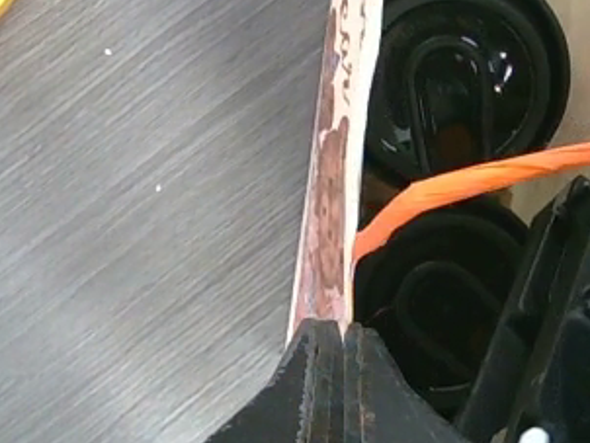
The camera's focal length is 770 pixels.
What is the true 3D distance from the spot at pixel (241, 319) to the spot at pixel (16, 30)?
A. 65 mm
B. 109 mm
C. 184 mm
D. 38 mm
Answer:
C
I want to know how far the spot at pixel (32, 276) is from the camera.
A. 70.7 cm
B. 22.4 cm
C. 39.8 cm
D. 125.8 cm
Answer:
C
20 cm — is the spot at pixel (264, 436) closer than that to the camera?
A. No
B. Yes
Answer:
B
